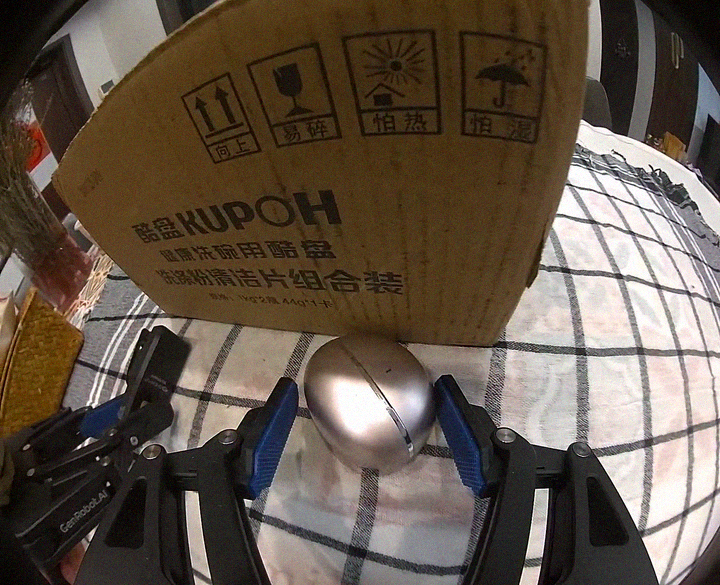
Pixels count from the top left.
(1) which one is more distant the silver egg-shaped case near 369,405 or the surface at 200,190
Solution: the silver egg-shaped case near 369,405
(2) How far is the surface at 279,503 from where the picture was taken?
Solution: 10.4 cm
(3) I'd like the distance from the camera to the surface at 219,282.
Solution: 11.9 cm
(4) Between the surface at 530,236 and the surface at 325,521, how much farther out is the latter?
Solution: 3.1 cm
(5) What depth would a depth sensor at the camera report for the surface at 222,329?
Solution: 16.7 cm
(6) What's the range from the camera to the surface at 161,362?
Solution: 14.0 cm
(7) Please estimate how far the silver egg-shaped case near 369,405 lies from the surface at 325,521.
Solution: 6.3 cm
